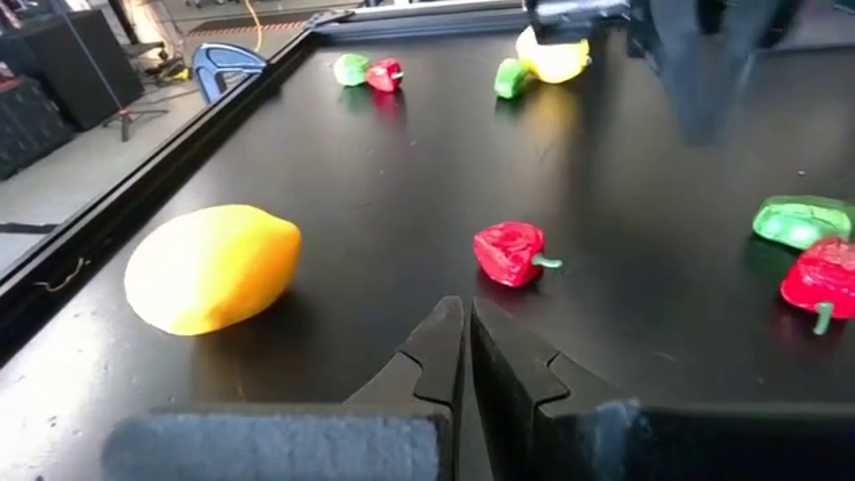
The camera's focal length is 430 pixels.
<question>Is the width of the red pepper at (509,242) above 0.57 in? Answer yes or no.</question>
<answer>Yes.</answer>
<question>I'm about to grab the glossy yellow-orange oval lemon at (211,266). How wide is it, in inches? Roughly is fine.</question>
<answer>2 in.</answer>
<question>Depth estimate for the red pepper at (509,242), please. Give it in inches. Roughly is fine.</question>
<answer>8 in.</answer>
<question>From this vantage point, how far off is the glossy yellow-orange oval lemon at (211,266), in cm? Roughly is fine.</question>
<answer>19 cm.</answer>
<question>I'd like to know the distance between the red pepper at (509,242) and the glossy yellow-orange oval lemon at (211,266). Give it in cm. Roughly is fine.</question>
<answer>14 cm.</answer>
